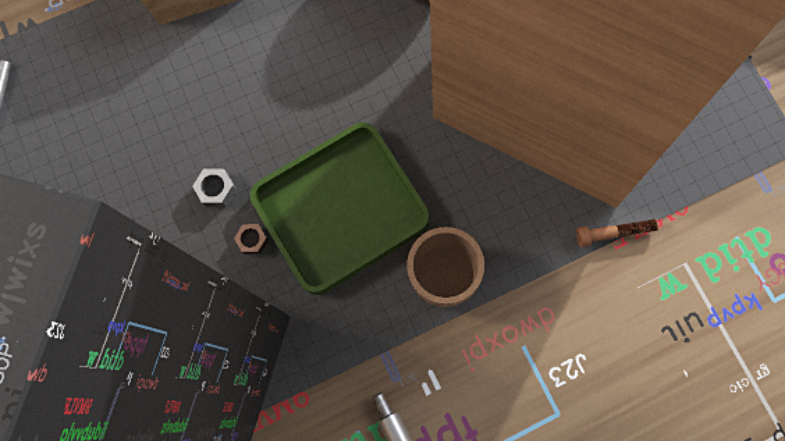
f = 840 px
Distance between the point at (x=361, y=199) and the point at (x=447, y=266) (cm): 5.2
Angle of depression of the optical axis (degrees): 77
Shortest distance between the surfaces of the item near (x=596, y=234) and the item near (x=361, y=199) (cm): 6.9
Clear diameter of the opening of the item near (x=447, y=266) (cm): 2.8
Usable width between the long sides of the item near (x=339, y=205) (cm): 5.5
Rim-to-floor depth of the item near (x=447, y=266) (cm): 2.4
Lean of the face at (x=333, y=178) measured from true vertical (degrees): 90
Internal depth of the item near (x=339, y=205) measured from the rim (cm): 0.8
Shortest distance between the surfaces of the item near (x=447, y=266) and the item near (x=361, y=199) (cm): 0.7
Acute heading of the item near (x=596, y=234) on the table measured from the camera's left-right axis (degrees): 9
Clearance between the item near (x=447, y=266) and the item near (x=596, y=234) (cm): 4.8
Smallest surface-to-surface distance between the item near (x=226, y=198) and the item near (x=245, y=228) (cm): 1.4
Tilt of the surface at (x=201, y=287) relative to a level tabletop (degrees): 90
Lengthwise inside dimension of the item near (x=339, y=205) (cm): 6.2
